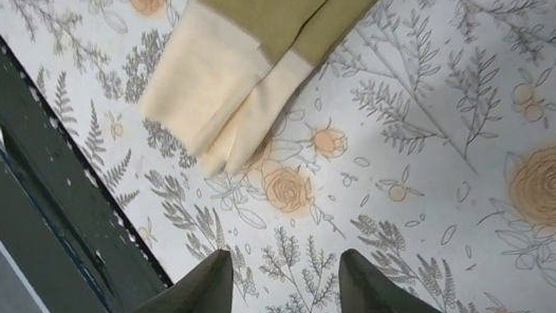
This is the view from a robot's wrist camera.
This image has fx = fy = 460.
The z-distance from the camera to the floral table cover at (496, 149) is 226 mm.
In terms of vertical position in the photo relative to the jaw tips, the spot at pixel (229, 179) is further up.
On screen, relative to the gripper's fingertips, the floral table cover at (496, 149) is higher.
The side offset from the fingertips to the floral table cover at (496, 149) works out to 104 mm to the right.
